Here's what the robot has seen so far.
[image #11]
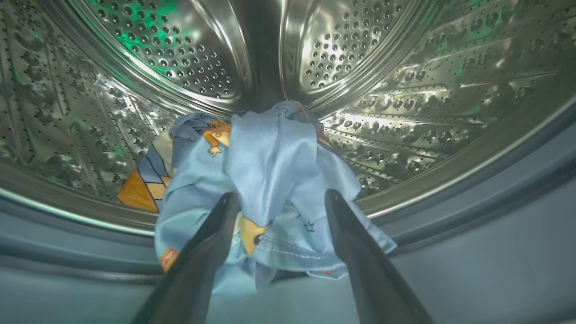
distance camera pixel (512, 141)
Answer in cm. about 11.5 cm
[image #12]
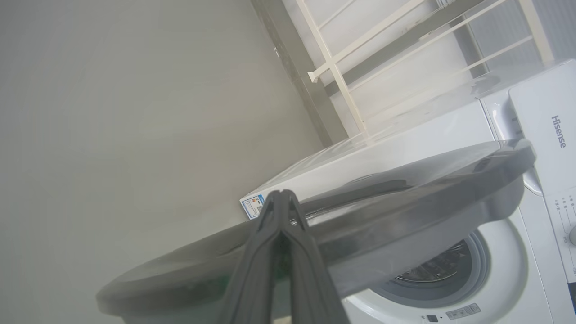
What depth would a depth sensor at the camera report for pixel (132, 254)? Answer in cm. about 48.9 cm
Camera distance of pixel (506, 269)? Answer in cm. about 43.2 cm
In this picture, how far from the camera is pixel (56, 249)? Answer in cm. about 40.4 cm
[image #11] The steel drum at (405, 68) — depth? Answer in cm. about 30.3 cm
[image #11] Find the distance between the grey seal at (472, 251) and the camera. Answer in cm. about 10.9 cm
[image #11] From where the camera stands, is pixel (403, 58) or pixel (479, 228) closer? pixel (479, 228)
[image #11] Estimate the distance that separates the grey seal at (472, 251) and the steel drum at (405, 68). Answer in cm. about 26.9 cm
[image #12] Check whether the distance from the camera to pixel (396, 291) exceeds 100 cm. nope
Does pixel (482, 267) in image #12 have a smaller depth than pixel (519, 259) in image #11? nope
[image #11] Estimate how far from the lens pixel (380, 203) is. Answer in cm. about 15.8 cm
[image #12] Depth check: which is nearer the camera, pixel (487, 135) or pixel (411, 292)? pixel (487, 135)
